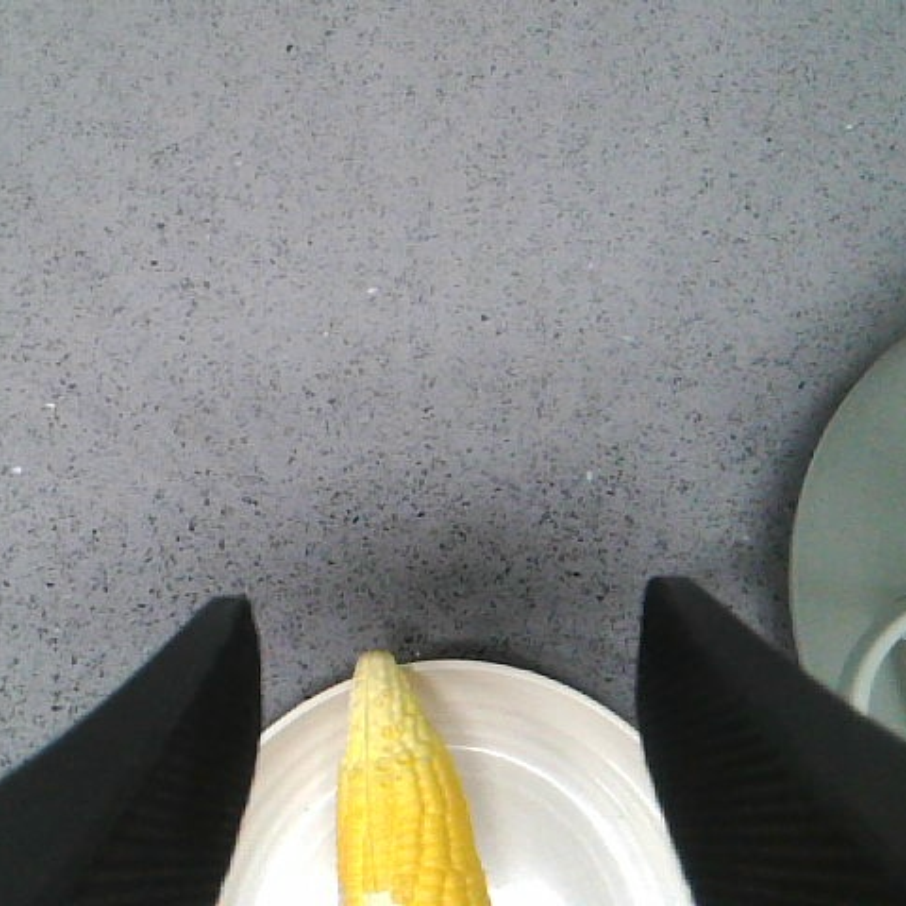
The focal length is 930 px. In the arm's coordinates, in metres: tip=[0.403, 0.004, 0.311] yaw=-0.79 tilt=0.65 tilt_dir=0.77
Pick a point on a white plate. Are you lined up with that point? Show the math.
White plate: pixel (565, 810)
Going straight down, the gripper lands at: (421, 662)
Error right in the image: about 0.050 m
Error up in the image: about -0.049 m
Image right, in the arm's axes = (cos(yaw), sin(yaw)) = (cos(-0.79), sin(-0.79)) = (0.704, -0.710)
Image up, in the arm's axes = (-sin(yaw), cos(yaw)) = (0.710, 0.704)
Move = error right * image right + error up * image up = 0.050 * (0.704, -0.710) + (-0.049) * (0.710, 0.704) = (0.000, -0.070) m
Target = tip + move = (0.403, 0.004) + (0.000, -0.070) = (0.403, -0.066) m
Distance to move = sqrt(0.000^2 + (-0.070)^2) = 0.070 m
Lined up (within 0.02 m)? 0.070 >= 0.02, so no
